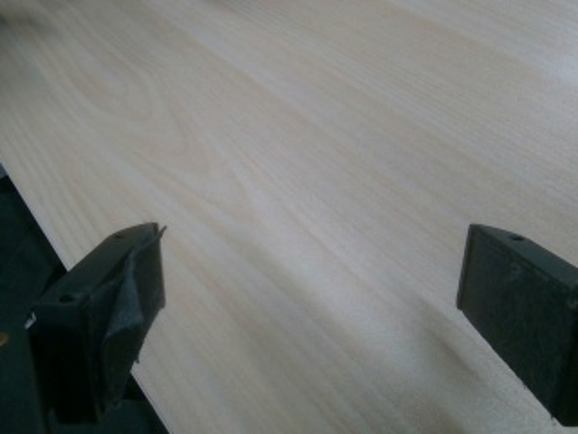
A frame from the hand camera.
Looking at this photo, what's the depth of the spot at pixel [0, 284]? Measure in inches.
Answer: Approx. 10.1 in
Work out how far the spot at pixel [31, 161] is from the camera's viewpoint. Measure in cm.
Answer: Approx. 17.2 cm
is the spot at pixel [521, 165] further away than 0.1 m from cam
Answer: Yes
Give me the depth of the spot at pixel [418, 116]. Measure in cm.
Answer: Approx. 15.8 cm
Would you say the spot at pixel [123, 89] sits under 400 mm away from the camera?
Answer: Yes
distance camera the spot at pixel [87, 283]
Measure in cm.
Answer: Approx. 6.6 cm
